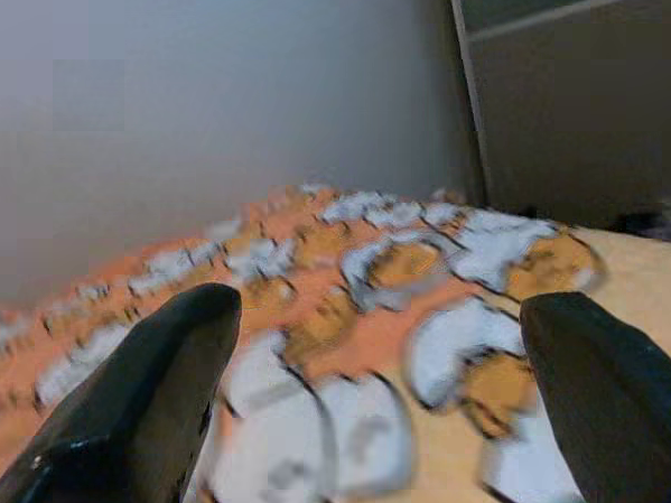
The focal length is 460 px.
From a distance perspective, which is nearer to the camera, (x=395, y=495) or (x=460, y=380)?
(x=395, y=495)

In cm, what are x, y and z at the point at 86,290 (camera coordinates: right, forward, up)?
(-53.8, 98.9, -8.5)

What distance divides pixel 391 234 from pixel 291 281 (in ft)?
0.568

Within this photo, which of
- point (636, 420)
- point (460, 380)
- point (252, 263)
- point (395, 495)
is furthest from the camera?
point (252, 263)

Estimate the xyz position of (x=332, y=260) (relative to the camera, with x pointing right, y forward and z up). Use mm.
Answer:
(-5, 715, -14)

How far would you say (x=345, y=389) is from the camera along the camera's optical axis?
1.437 ft

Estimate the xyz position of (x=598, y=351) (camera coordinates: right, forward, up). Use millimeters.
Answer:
(43, 73, -16)

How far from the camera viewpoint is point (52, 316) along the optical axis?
923 millimetres

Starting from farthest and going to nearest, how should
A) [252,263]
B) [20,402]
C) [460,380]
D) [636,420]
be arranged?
[252,263], [20,402], [460,380], [636,420]

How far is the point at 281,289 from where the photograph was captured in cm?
68.9

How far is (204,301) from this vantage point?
0.299ft

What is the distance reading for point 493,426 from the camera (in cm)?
34.6

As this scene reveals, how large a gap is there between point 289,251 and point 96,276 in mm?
525

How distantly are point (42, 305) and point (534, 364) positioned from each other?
1146 millimetres

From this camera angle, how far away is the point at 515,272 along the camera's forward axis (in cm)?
51.5

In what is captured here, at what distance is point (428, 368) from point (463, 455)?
102 millimetres

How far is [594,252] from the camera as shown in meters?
0.503

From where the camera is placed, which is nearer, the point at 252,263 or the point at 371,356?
the point at 371,356

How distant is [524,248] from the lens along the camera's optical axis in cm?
55.6

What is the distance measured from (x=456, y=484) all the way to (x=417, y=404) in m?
0.082

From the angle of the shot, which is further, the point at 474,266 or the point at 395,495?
the point at 474,266

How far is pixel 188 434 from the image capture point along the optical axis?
0.076 meters

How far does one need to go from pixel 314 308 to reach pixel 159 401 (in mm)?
539
